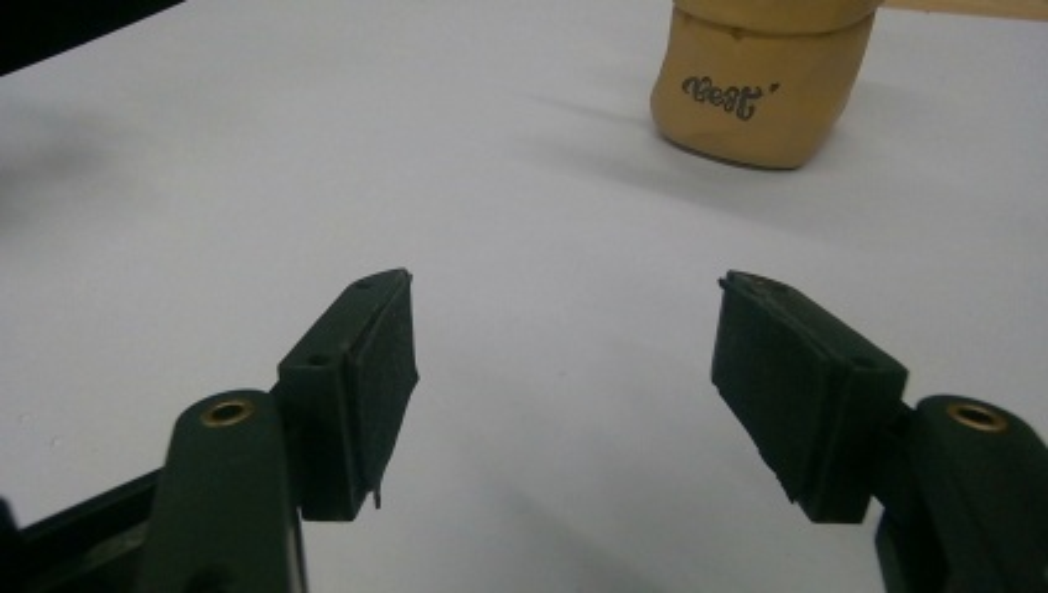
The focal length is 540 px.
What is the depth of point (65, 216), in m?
0.283
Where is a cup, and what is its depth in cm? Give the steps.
Pixel: (757, 80)
Edge pixels: (669, 47), (848, 93)
Span in the image = √((848 - 669)² + (93 - 47)²) = 185 px
Actual span ≈ 7.3 cm
Depth = focal length × actual span / span in the image = 540 × 7.3 / 185 = 21.3 cm
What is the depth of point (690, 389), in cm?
16.7
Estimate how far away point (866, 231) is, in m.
0.202
